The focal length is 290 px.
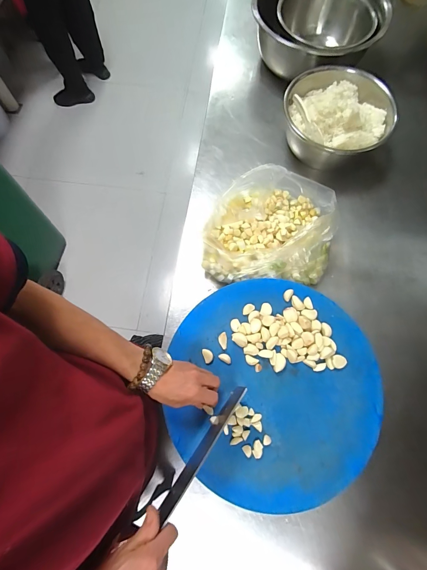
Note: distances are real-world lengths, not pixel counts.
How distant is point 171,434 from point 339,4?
1.171 m

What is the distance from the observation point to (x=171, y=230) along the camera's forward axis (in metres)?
1.775

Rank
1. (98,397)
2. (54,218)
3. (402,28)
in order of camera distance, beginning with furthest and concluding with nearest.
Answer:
(54,218) > (402,28) > (98,397)

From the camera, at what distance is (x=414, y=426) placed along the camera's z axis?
24.15 inches

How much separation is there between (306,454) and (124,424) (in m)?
0.328

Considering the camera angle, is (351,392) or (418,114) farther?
(418,114)

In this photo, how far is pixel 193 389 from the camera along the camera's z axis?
1.498 feet

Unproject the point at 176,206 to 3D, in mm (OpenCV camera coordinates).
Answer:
(-224, -481, 1764)

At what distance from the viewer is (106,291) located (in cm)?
169.1

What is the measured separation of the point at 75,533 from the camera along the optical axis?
0.287 m

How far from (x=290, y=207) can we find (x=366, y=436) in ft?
1.626

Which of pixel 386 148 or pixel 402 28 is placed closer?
pixel 386 148

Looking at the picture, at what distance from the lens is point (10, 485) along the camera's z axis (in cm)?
22.8

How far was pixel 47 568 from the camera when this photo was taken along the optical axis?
0.252 metres

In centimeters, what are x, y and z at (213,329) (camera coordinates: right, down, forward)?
(0.0, 8.9, 58.0)

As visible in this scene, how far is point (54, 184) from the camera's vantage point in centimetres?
164.8

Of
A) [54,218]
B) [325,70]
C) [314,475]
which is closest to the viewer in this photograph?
[314,475]

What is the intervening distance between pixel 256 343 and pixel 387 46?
1211 mm

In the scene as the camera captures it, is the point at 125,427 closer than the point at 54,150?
Yes

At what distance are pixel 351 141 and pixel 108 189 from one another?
1.426 metres

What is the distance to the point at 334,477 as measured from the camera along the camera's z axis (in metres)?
0.499

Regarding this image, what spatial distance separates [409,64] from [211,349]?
1.262 metres

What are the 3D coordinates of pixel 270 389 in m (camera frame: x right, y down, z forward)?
(0.107, 0.196, 0.544)
